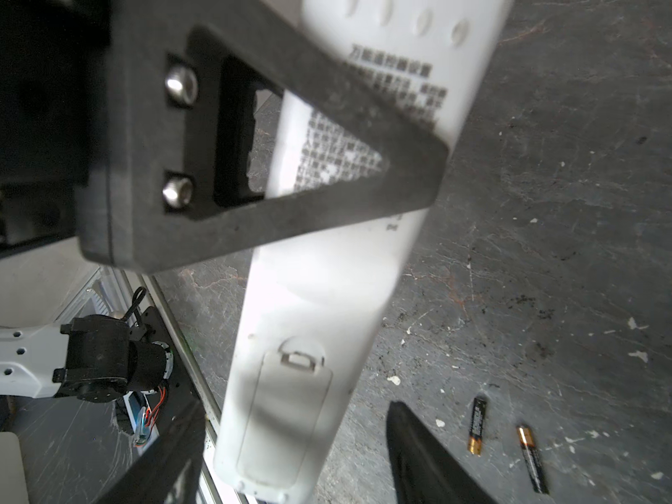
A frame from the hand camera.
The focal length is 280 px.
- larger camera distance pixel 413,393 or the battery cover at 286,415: Pixel 413,393.
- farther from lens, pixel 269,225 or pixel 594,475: Pixel 594,475.
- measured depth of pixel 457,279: 33.2 cm.
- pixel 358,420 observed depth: 30.9 cm.
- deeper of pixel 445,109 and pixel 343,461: Pixel 343,461.
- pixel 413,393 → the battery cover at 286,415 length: 23.7 cm.
